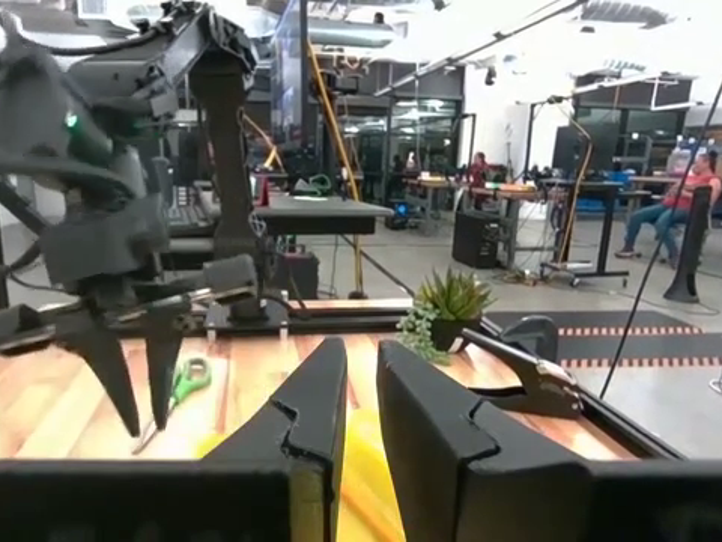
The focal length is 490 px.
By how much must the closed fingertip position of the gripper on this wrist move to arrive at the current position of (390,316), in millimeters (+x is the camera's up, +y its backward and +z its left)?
(-59, -725, -47)

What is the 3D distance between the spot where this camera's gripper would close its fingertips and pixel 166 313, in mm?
237

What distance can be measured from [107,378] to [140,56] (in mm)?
249

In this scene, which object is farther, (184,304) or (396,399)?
(184,304)

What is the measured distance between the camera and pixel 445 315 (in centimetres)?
69.2

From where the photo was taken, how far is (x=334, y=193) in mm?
1681

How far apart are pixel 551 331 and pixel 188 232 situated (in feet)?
2.696

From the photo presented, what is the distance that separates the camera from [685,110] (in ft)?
18.553

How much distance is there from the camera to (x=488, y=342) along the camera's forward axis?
0.613 meters

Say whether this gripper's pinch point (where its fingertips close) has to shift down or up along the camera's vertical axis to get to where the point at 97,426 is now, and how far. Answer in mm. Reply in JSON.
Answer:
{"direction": "down", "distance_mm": 139}

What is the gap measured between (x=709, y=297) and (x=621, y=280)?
66.5 cm

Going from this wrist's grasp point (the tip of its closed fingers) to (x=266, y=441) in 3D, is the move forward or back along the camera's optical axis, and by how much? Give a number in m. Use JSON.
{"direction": "back", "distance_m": 0.049}

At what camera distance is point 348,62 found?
17.734 ft

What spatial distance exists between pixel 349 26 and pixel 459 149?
6.022 feet

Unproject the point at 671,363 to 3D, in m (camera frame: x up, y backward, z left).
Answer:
(-0.537, -2.950, -1.794)

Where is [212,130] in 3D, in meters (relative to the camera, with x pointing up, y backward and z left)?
(0.178, -0.602, 0.188)

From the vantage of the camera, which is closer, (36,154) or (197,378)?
(36,154)

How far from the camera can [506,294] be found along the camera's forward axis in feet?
13.510

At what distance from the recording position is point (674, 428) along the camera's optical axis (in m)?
2.237

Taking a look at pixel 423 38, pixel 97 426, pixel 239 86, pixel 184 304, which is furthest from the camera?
pixel 423 38

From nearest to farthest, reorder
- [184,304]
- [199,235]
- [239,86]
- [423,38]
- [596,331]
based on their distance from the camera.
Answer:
[184,304] < [239,86] < [199,235] < [596,331] < [423,38]

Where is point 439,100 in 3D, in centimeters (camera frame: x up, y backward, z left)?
(195.7, -566.5, -89.3)

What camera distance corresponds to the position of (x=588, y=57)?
5510 mm

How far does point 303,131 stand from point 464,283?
96.8cm

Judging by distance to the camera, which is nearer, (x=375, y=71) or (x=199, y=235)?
(x=199, y=235)

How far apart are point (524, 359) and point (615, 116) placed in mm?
5950

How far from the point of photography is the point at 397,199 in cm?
587.2
